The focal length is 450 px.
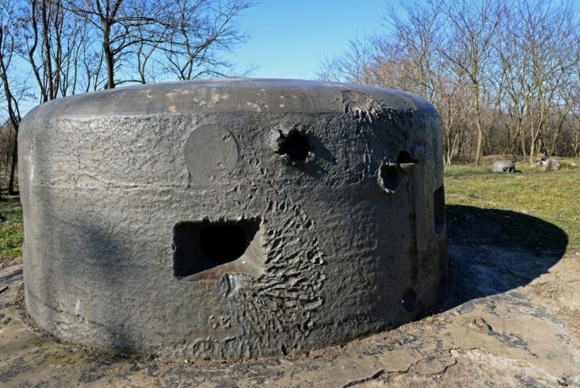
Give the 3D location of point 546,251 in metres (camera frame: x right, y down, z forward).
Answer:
(3.21, 0.72, 5.60)

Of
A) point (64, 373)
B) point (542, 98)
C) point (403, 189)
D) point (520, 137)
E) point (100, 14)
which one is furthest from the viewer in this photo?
point (520, 137)

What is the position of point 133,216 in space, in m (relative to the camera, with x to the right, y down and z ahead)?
(-1.02, 0.15, 2.91)

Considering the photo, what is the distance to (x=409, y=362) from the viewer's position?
293 cm

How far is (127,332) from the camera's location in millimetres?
3041

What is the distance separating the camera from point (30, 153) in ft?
11.1

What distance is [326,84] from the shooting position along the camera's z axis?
3.30 m

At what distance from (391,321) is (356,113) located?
1.56m

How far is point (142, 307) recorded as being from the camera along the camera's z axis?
2.98 meters

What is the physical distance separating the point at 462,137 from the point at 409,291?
2557 cm

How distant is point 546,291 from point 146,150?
12.7ft

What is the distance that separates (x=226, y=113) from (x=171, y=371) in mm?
1664

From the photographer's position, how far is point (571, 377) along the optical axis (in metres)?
2.84

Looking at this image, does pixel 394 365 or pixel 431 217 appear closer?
pixel 394 365

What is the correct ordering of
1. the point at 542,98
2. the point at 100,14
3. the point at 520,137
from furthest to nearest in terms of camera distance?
the point at 520,137 > the point at 542,98 > the point at 100,14

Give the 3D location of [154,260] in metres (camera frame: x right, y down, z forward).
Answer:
(-0.88, 0.43, 2.91)

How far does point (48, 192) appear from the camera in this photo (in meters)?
3.23

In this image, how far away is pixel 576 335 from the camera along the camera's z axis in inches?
134

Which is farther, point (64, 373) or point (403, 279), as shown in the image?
point (403, 279)

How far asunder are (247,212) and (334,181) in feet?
2.02

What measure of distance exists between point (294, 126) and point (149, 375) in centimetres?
182

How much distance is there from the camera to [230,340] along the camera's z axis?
9.69ft

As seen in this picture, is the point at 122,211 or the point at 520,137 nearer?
the point at 122,211
